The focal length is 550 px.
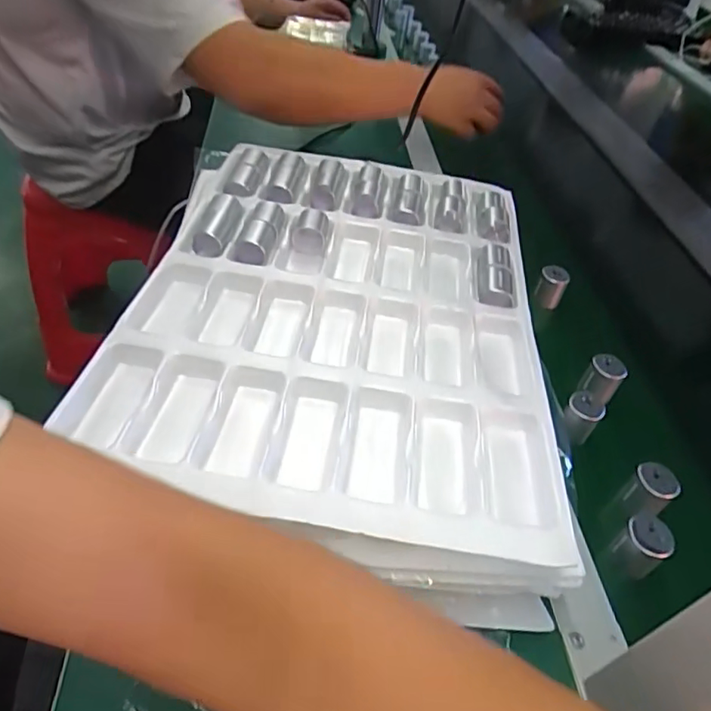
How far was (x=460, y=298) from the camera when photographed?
1.581ft

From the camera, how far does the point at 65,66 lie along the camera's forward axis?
775 mm

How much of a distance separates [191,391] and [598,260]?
1.52 m

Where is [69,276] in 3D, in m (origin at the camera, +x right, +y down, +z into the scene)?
(-0.704, -0.195, 1.347)

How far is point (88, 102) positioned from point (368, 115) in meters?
0.43

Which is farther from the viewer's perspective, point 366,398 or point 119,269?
point 119,269

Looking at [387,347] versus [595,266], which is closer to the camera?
[387,347]

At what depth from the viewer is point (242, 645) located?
0.20 meters

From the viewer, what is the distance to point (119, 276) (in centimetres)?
145.9

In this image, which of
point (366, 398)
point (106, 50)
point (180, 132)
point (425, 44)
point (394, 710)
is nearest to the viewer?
point (394, 710)

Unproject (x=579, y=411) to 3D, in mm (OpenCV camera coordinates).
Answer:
(185, 46, 460)

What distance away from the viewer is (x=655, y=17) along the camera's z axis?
1573 millimetres

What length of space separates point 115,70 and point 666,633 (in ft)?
2.83

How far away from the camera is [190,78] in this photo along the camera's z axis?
2.241 feet

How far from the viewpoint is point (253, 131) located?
0.73 meters

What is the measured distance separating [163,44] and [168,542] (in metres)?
0.65

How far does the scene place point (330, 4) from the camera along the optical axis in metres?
1.10

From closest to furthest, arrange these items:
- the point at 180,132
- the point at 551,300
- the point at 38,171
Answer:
1. the point at 551,300
2. the point at 38,171
3. the point at 180,132

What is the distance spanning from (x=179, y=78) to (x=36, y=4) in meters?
0.22

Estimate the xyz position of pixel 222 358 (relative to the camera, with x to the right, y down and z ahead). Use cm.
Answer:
(-9.5, 0.2, 39.4)

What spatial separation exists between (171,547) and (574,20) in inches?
66.46

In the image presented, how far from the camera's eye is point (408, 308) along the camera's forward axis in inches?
18.44
